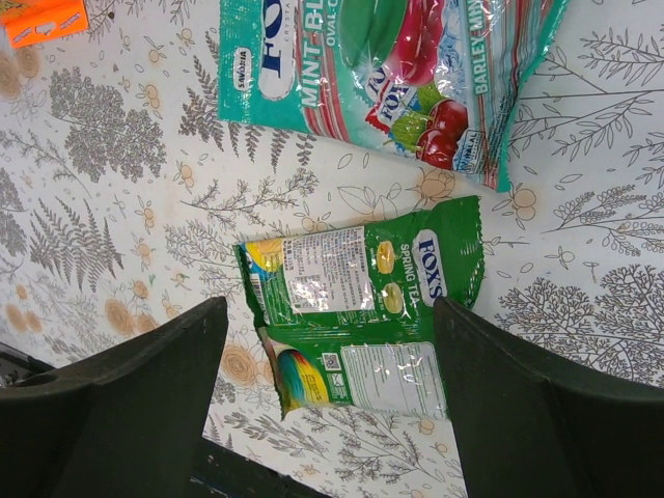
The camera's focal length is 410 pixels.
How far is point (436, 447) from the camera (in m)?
0.282
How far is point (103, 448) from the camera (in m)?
0.070
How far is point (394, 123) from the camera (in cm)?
19.8
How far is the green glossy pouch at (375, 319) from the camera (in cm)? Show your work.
Real size ≈ 11.4 cm
Edge pixels: (357, 228), (395, 411)
Size in pixels = √((395 - 357)² + (411 - 228)²) = 187 px
Depth = focal length · real size / size in pixels = 410 · 11.4 / 187 = 25.0 cm
